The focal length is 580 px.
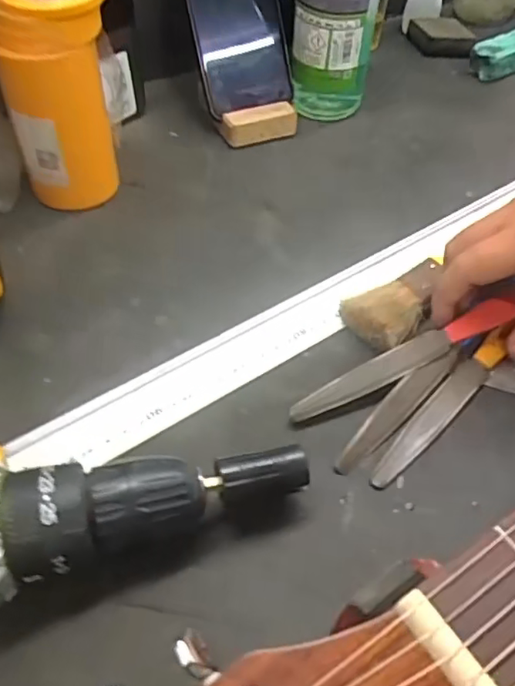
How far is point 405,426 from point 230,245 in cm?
17.2

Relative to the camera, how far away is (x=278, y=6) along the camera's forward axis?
479mm

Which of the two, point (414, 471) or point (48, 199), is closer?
point (414, 471)

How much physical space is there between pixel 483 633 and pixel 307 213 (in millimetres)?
323

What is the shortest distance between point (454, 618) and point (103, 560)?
0.494 feet

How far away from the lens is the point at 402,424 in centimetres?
31.4

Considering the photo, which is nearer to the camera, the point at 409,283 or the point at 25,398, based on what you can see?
the point at 25,398

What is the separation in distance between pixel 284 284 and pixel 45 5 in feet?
0.68

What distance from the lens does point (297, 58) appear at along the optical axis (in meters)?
0.48

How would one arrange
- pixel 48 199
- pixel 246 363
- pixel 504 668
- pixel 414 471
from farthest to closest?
pixel 48 199 → pixel 246 363 → pixel 414 471 → pixel 504 668

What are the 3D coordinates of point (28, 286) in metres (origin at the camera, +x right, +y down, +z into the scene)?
(-0.147, -0.036, 0.370)

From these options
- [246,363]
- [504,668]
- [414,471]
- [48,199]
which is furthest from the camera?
[48,199]

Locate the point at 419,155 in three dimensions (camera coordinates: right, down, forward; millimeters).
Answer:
(132, -153, 476)

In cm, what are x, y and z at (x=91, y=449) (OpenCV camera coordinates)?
(-8.6, 5.5, 29.8)

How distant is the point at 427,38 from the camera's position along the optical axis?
580 millimetres

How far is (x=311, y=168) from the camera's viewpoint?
0.46m

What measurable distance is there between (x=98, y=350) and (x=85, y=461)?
0.242ft

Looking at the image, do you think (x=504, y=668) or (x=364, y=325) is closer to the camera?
(x=504, y=668)

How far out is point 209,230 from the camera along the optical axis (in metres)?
0.41

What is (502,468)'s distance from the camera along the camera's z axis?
0.31m

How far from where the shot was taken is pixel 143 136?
1.561ft

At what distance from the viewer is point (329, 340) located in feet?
1.16

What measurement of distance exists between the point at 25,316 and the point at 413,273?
24.4cm
